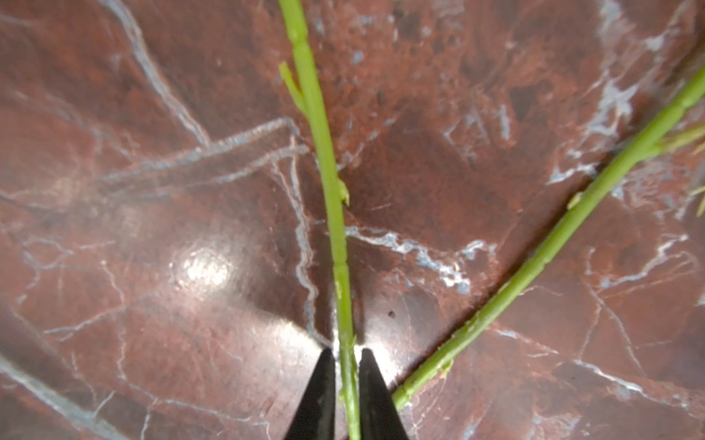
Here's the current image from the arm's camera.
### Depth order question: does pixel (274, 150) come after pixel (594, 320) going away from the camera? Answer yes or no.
No.

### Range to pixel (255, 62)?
Roughly 70 mm.

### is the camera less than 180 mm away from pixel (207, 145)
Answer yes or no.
Yes.

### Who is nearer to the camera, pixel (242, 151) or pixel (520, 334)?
Pixel (242, 151).

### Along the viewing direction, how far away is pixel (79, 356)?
Roughly 93 mm.

